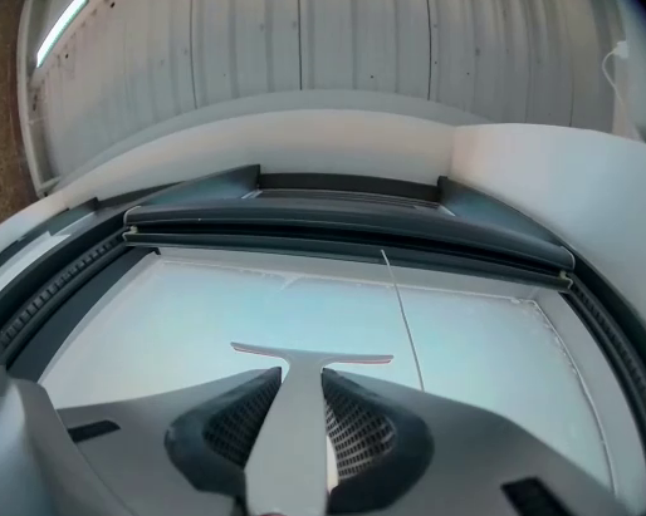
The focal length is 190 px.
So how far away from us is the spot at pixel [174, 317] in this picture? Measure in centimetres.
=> The camera is separated from the spot at pixel [174, 317] by 20.3 centimeters.
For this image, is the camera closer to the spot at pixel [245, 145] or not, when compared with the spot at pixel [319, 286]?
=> No
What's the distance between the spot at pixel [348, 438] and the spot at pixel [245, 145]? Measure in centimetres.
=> The straight-line distance between the spot at pixel [348, 438] and the spot at pixel [245, 145] is 107.4 centimeters.
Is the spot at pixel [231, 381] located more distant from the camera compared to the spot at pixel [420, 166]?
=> No
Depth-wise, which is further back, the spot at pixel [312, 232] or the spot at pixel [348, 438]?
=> From the camera's viewpoint, the farther of the spot at pixel [312, 232] and the spot at pixel [348, 438] is the spot at pixel [312, 232].
